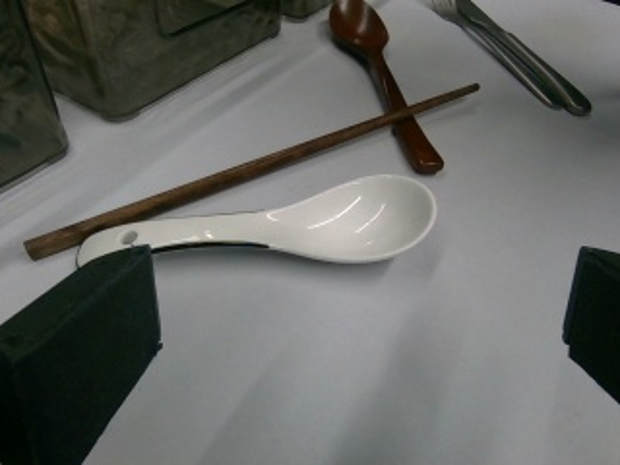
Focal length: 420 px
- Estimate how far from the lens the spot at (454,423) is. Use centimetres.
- About 13.5 centimetres
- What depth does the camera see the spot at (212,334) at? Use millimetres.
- About 146 millimetres
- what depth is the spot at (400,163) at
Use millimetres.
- About 218 millimetres
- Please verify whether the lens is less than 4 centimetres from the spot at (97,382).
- No
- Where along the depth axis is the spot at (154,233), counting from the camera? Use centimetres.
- About 15.4 centimetres
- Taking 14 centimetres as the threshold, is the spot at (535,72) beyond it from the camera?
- Yes
